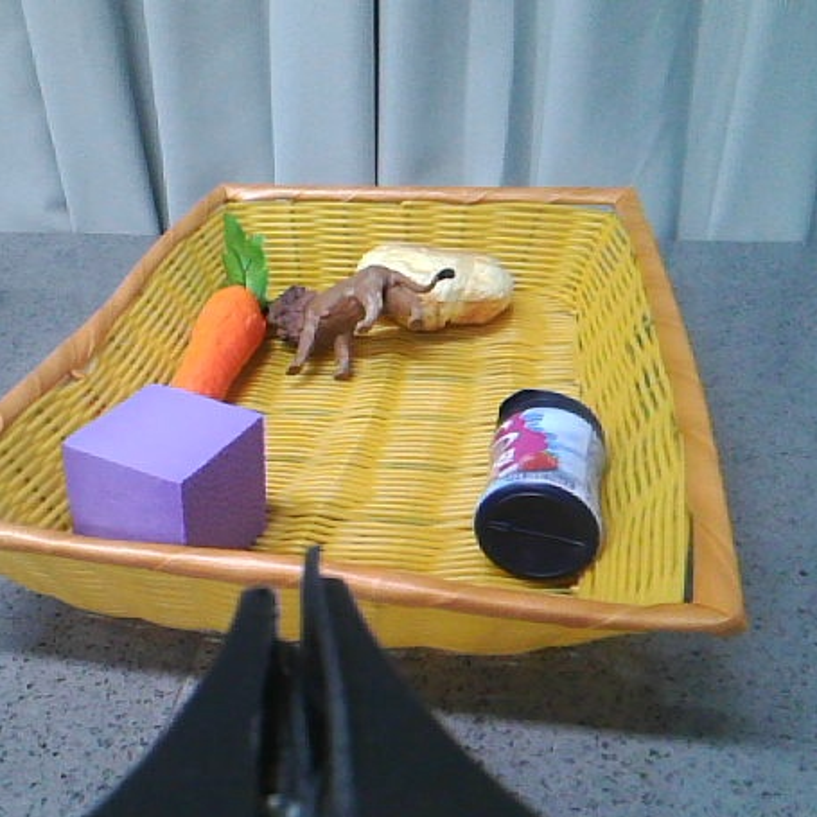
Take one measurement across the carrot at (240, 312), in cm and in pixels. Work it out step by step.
Actual size ~ 3.6 cm
Opposite edges: (206, 301), (264, 320)
Size in the image = sqrt((264 - 206)**2 + (320 - 301)**2) = 61 px
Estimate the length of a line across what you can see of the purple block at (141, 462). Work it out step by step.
Actual size ~ 8.4 cm
Opposite edges: (62, 457), (265, 471)
Size in the image = sqrt((265 - 62)**2 + (471 - 457)**2) = 203 px
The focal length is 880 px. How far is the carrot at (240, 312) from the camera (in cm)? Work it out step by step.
Distance = focal length * actual size / size in the image = 880 * 3.6 / 61 = 51.9 cm
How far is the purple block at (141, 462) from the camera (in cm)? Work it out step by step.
Distance = focal length * actual size / size in the image = 880 * 8.4 / 203 = 36.4 cm
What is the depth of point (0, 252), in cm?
77.7
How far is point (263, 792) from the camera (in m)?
0.070
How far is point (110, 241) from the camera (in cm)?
78.9
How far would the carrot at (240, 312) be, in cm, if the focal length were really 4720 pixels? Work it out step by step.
Distance = focal length * actual size / size in the image = 4720 * 3.6 / 61 = 278.6 cm
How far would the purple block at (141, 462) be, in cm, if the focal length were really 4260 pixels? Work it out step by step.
Distance = focal length * actual size / size in the image = 4260 * 8.4 / 203 = 176.3 cm
